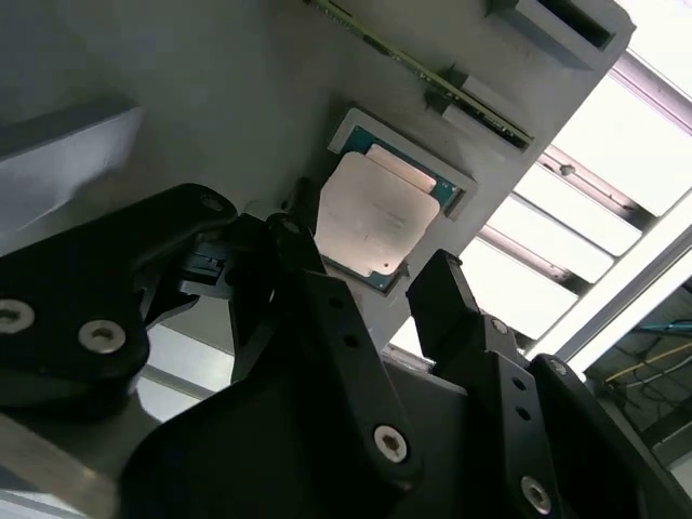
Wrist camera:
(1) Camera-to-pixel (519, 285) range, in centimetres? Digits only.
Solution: 20
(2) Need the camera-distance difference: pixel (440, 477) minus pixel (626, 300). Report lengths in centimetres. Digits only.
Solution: -14
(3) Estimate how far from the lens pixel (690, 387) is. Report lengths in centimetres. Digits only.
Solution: 134
